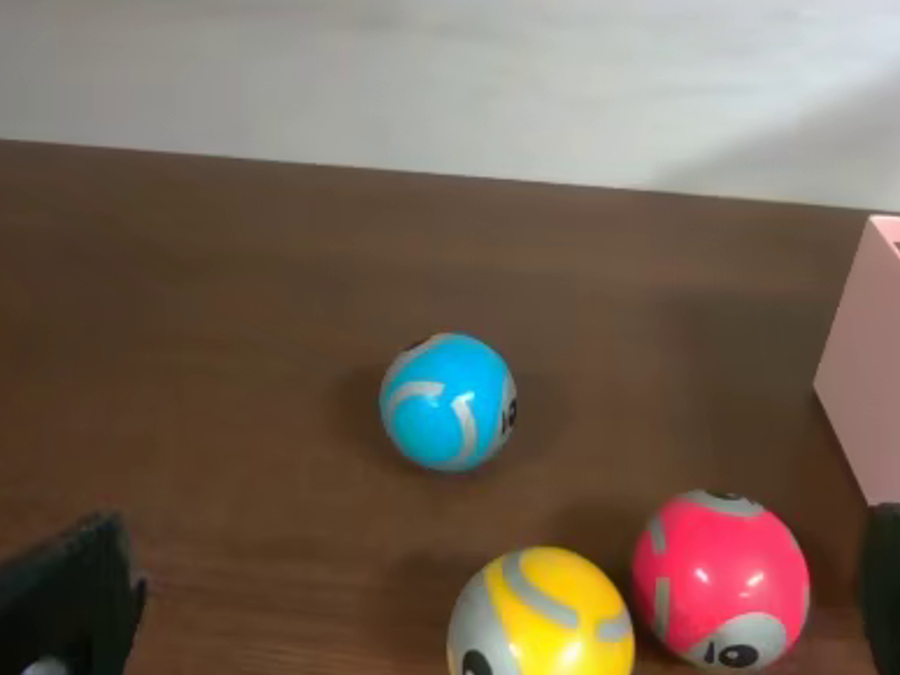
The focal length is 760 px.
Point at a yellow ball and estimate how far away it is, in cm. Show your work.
Location: (540, 643)
Edges: (452, 622), (629, 622)
Size in pixels = 629 - 452 = 177 px
Actual size: about 5.5 cm
Distance from the camera = focal length * actual size / size in pixels = 760 * 5.5 / 177 = 23.6 cm
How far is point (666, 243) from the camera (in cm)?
55.4
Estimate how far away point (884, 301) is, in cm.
34.0
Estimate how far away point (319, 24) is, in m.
0.60
